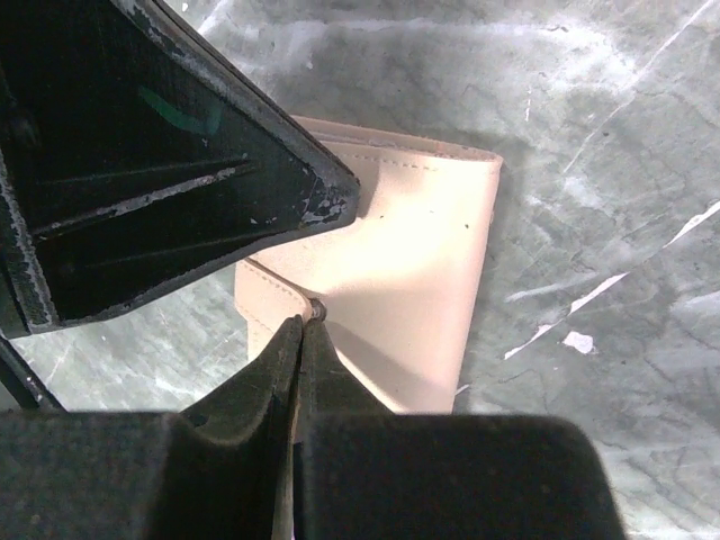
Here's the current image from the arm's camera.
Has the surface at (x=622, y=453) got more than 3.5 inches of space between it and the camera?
yes
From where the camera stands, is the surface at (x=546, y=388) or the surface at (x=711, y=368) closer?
the surface at (x=711, y=368)
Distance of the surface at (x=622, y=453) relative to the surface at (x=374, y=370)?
3 inches
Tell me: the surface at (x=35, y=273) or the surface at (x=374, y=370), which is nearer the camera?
the surface at (x=35, y=273)
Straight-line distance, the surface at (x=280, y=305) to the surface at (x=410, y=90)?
3 inches
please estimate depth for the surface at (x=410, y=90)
6 inches
